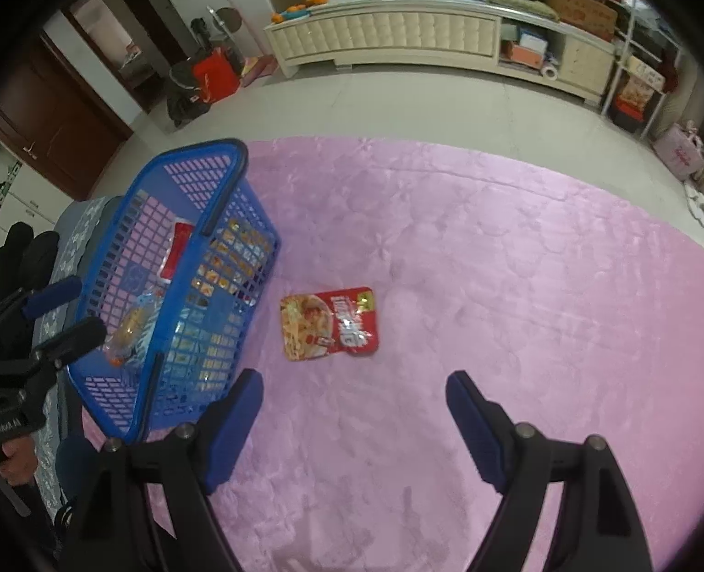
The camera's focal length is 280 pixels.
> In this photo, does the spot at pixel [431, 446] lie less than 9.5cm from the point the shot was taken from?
No
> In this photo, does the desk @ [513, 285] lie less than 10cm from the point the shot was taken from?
No
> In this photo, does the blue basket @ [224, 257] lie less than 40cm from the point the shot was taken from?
Yes
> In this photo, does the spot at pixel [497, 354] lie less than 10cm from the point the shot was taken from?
No
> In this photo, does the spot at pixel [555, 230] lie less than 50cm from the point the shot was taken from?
Yes
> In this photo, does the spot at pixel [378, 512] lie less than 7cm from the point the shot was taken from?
No
